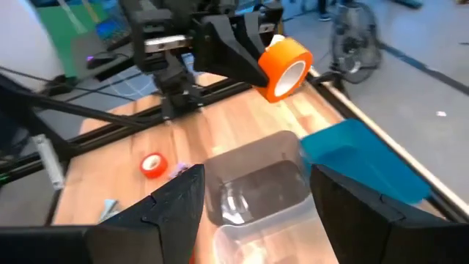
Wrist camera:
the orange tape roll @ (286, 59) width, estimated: 5.6 centimetres
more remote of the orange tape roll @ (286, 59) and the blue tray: the blue tray
